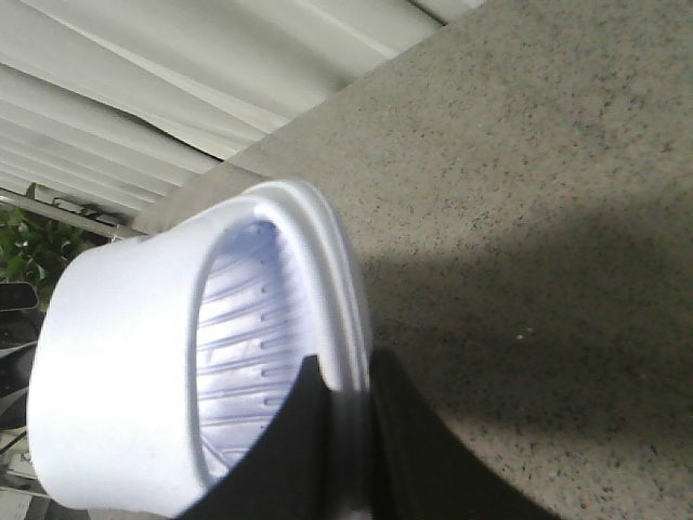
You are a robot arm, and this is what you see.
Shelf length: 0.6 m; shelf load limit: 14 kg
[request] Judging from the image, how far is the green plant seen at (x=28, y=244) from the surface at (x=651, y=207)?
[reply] 164.0 centimetres
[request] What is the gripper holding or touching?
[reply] A white, ribbed, hollow object
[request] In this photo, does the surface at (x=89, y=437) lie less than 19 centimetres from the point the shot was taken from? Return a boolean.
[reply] true
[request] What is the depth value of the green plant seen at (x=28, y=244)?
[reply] 150.7 centimetres
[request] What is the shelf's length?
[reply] 0.6 m
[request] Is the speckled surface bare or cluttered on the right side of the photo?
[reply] The speckled surface is bare on the right side.
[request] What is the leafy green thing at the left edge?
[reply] A plant
